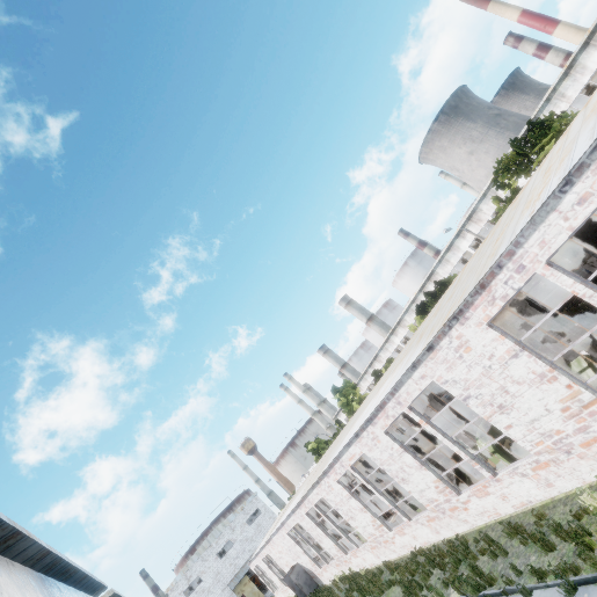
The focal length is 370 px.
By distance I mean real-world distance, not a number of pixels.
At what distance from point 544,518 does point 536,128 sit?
65.1 feet

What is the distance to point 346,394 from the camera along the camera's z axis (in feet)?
138

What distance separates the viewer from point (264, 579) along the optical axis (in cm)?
3765

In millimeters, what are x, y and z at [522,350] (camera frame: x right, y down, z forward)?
(5234, 1278, 8945)

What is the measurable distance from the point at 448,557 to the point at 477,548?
144 cm

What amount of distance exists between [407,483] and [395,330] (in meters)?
42.5

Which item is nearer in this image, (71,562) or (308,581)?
(71,562)

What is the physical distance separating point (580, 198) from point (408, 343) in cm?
1113

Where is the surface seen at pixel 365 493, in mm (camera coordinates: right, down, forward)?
(7055, 20773, 38342)

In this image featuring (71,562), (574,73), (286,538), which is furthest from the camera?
(574,73)

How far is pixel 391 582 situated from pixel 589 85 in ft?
182

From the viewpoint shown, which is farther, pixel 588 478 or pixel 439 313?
pixel 439 313

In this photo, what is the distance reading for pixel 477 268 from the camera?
418 inches

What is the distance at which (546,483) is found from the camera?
33.3 feet

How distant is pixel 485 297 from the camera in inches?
352

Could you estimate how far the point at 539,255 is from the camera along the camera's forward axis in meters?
7.85

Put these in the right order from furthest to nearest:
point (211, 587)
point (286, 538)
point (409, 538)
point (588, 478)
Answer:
point (211, 587)
point (286, 538)
point (409, 538)
point (588, 478)

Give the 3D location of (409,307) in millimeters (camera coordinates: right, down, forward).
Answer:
(15186, 1565, 51967)

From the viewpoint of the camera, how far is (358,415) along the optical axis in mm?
18800

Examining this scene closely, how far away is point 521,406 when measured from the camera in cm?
960

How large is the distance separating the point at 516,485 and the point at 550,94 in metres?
35.2

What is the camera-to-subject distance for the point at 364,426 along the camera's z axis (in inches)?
555

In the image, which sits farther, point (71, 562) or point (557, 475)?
point (557, 475)
